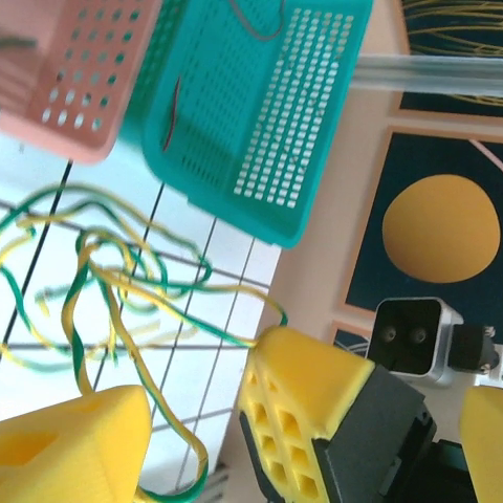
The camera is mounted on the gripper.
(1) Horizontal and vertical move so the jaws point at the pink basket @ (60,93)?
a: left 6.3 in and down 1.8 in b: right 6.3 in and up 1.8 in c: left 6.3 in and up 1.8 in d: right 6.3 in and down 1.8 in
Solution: c
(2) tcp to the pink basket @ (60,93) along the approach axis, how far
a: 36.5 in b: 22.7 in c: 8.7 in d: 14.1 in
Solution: c
